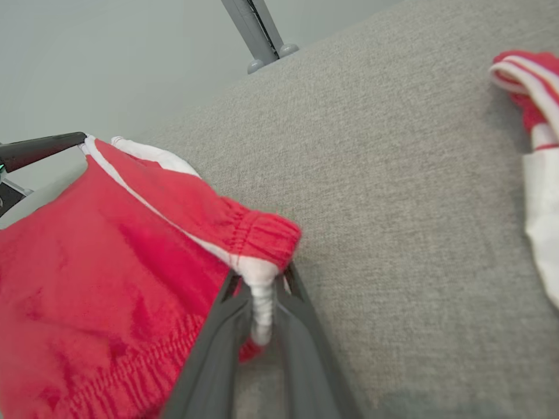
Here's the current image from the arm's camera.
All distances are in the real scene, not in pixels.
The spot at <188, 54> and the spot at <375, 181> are 56.0 centimeters apart.
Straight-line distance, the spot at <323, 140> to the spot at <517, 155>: 7.9 centimeters.
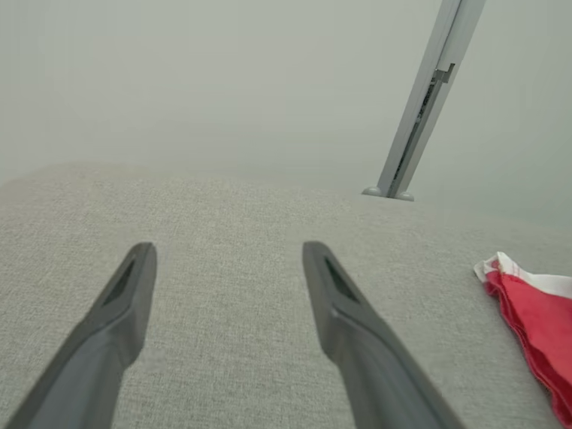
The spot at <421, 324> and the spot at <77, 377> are 24.8 centimeters apart.
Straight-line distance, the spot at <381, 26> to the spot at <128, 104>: 48.1 centimeters.
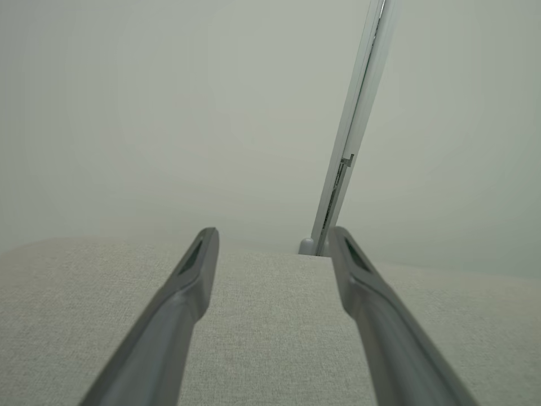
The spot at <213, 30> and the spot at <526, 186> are 95.7 centimeters apart.
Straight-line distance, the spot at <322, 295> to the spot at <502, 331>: 24.1 centimeters.
